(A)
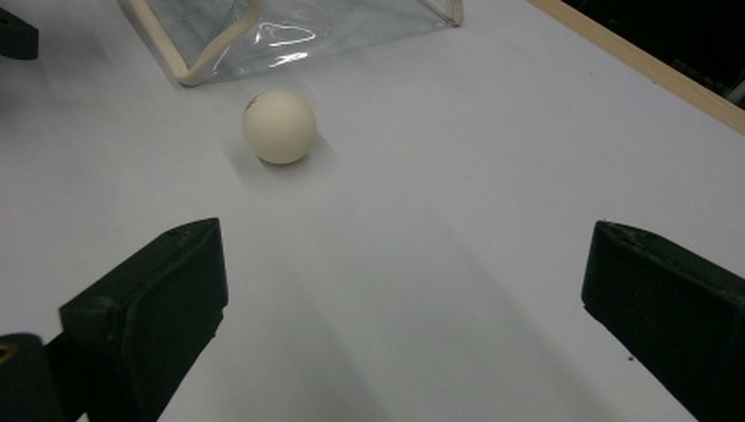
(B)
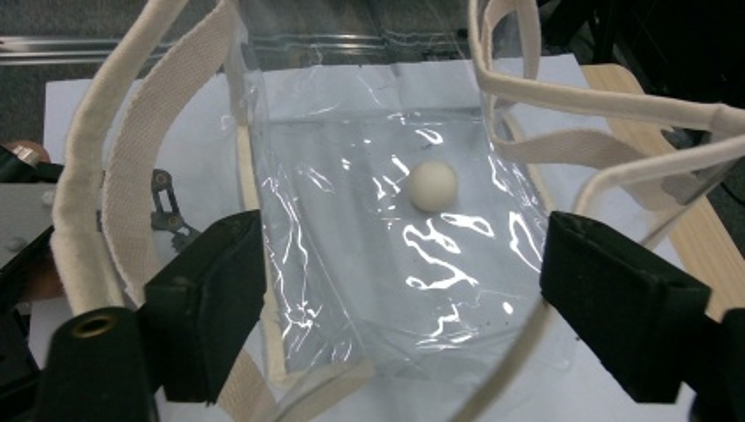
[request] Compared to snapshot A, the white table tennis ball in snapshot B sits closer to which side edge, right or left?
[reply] right
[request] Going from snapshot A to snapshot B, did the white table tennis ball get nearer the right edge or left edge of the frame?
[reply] right edge
